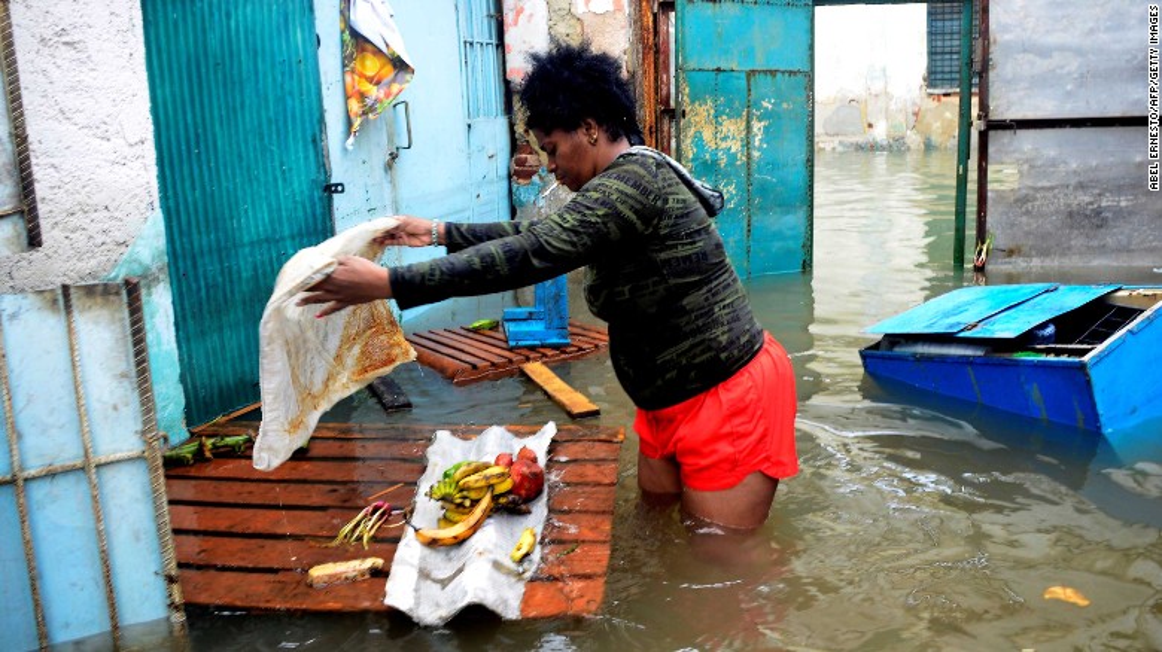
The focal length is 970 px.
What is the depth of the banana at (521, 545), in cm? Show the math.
Endpoints: (534, 529), (514, 563)
Real size: about 13.1 cm
Size in pixels = sqrt((534 - 514)^2 + (563 - 529)^2) = 39 px
Distance from the camera = focal length * real size / size in pixels = 970 * 13.1 / 39 = 325.8 cm
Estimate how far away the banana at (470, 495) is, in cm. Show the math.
Endpoints: (455, 496), (489, 492)
Real size: about 11.8 cm
Size in pixels = sqrt((489 - 455)^2 + (496 - 492)^2) = 34 px
Distance from the camera = focal length * real size / size in pixels = 970 * 11.8 / 34 = 336.6 cm
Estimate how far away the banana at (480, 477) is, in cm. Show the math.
Endpoints: (460, 489), (507, 469)
Real size: about 17.9 cm
Size in pixels = sqrt((507 - 460)^2 + (489 - 469)^2) = 51 px
Distance from the camera = focal length * real size / size in pixels = 970 * 17.9 / 51 = 340.5 cm
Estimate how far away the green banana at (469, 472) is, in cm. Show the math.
Endpoints: (455, 482), (488, 462)
Real size: about 14.1 cm
Size in pixels = sqrt((488 - 455)^2 + (482 - 462)^2) = 39 px
Distance from the camera = focal length * real size / size in pixels = 970 * 14.1 / 39 = 350.7 cm
